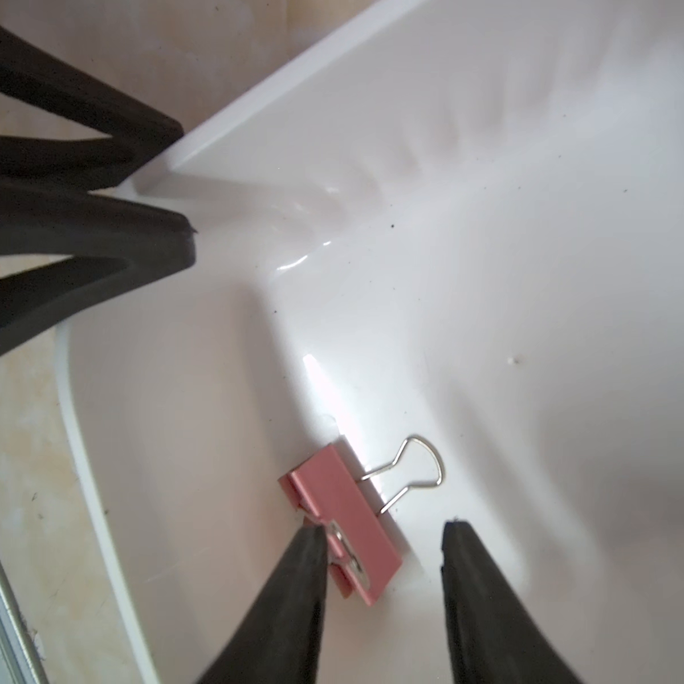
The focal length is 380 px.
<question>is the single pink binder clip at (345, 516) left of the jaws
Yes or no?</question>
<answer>Yes.</answer>
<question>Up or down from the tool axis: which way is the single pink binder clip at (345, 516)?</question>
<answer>down</answer>
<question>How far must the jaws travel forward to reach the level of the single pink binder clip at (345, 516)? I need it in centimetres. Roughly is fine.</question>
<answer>4</answer>
